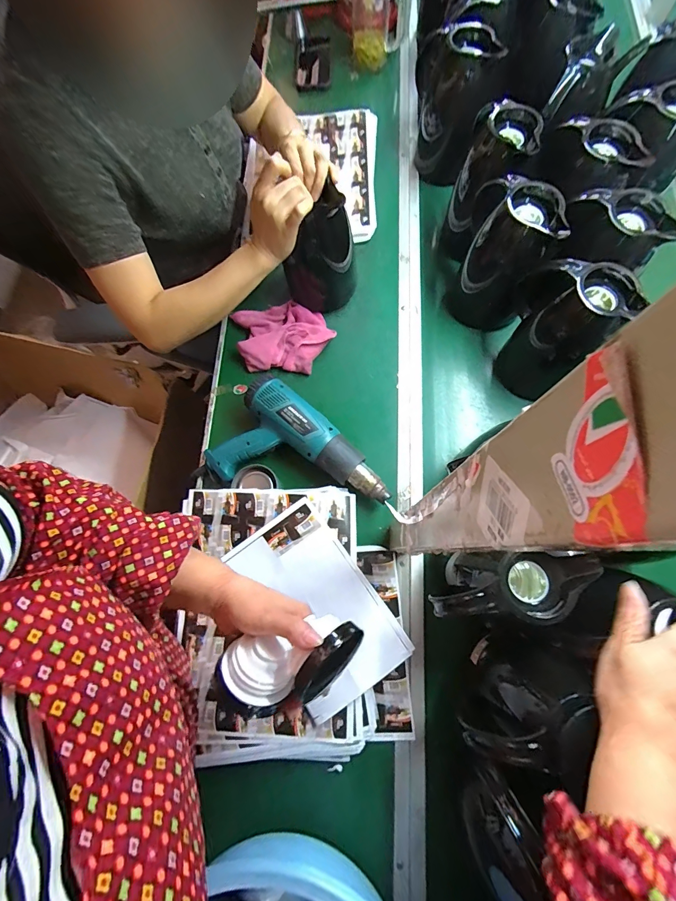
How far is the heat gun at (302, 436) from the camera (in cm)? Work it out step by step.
Opposite edges: (204, 463), (385, 486)
True span ≈ 28.6 cm
Span in the image = √((385 - 204)² + (486 - 463)²) = 182 px
Focal length ≈ 360 px
Depth = focal length × true span / span in the image = 360 × 28.6 / 182 = 56.6 cm
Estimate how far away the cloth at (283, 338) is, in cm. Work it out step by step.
Opposite edges: (231, 318), (336, 335)
True span ≈ 19.3 cm
Span in the image = √((336 - 231)² + (335 - 318)²) = 106 px
Depth = focal length × true span / span in the image = 360 × 19.3 / 106 = 65.5 cm
